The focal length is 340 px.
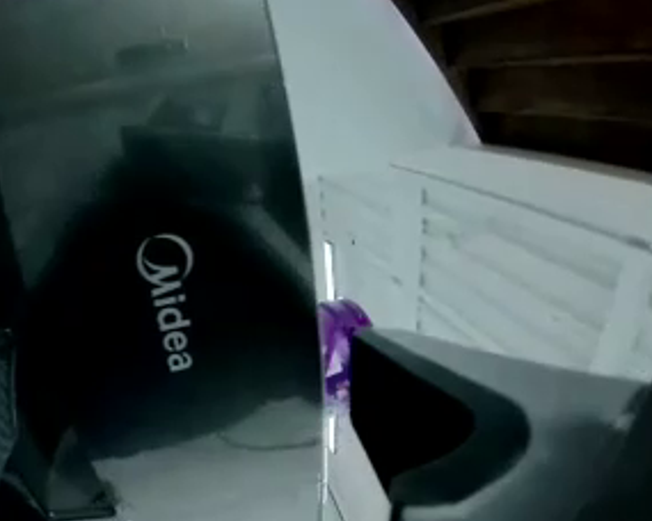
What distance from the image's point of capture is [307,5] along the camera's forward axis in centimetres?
127.5

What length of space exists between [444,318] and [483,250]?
79.3 cm

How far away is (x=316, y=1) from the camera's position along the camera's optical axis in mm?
1283

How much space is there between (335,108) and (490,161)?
89.8cm

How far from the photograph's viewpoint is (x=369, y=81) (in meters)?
1.581

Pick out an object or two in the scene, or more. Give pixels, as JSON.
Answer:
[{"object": "white logo", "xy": [172, 341]}]

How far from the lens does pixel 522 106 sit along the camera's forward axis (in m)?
1.556

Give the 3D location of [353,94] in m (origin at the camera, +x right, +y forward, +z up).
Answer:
(0.167, 1.580, 0.777)

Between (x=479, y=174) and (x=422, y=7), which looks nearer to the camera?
(x=422, y=7)

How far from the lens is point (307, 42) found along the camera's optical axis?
1.356 m

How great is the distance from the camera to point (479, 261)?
252.1 centimetres

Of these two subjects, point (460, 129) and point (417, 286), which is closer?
point (460, 129)

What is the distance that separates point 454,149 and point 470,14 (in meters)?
0.861

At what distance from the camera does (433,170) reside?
7.531ft

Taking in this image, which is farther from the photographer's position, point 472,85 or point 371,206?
point 371,206

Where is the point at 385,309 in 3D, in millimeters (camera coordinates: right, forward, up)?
(621, 3863, -514)

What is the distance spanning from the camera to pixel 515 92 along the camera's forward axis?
1556 millimetres

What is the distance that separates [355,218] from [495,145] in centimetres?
207.9
